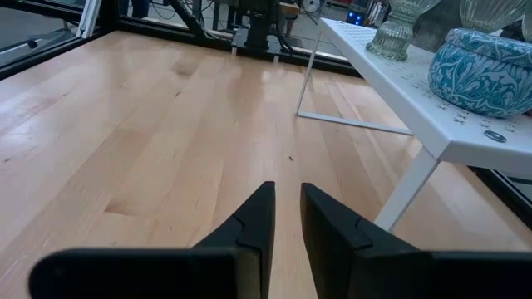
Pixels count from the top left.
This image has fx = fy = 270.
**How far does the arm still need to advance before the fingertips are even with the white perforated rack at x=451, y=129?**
0.031m.

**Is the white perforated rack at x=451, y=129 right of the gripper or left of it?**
Right.

